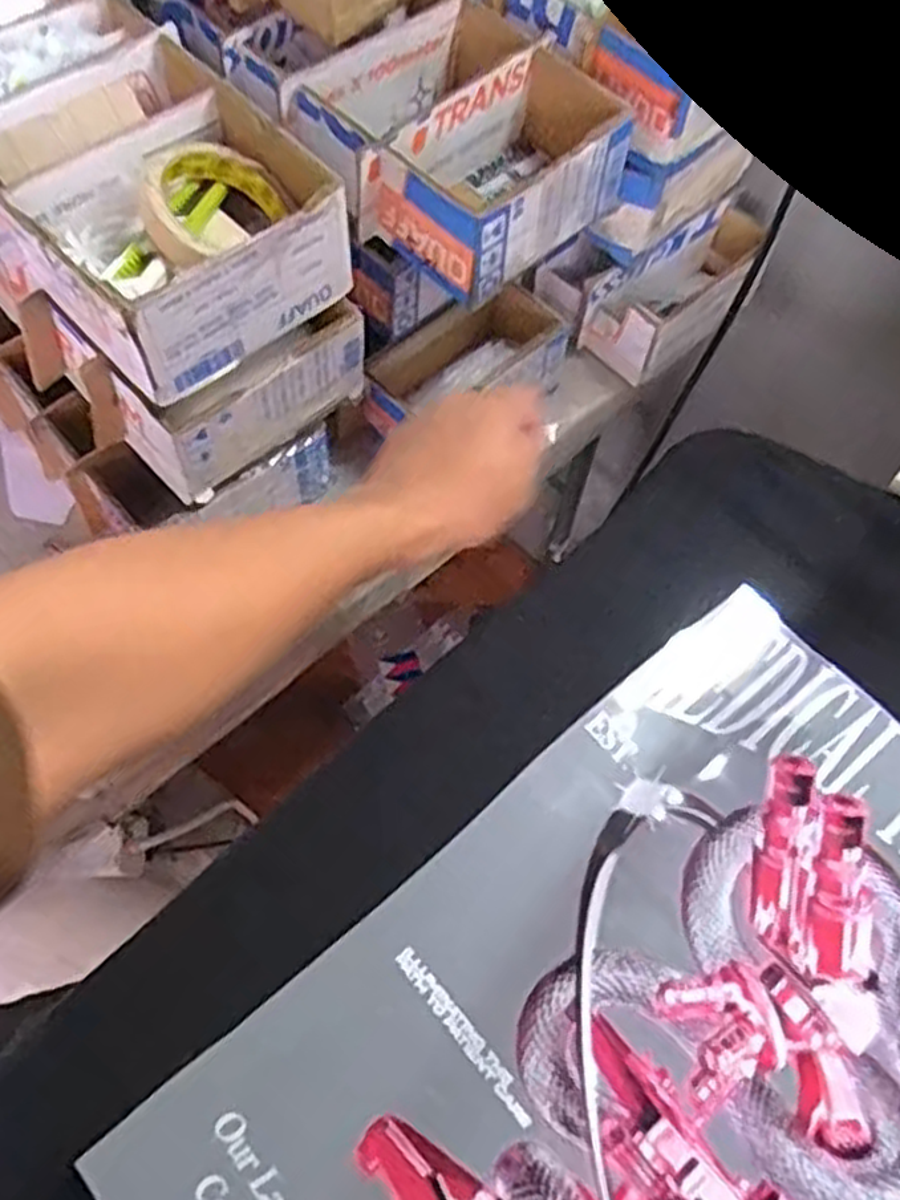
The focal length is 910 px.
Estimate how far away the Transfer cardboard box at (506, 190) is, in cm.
61.6
